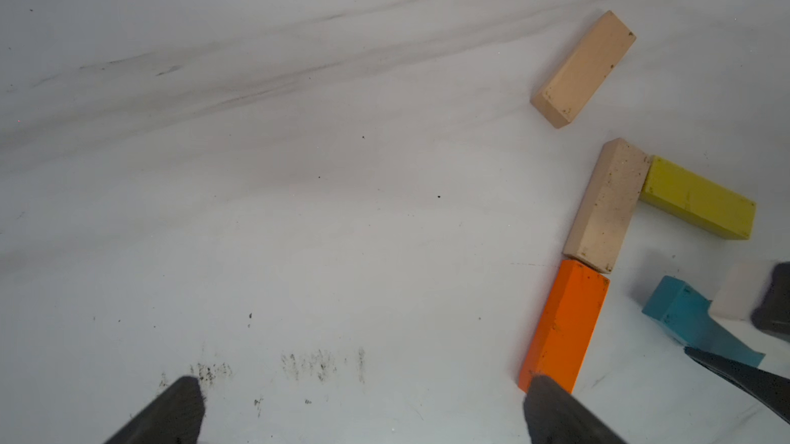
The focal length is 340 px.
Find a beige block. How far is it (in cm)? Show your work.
Pixel: (607, 207)
Edges: (586, 264), (631, 145)
Size in pixels = sqrt((631 - 586)**2 + (264 - 145)**2) = 127 px
Actual size ~ 8.8 cm
Depth = focal length * actual size / size in pixels = 340 * 8.8 / 127 = 23.6 cm
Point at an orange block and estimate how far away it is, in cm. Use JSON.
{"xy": [570, 314], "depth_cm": 22.3}
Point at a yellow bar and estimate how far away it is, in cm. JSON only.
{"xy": [678, 190], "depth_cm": 24.4}
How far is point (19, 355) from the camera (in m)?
0.196
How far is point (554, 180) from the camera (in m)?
0.248
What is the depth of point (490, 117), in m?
0.248
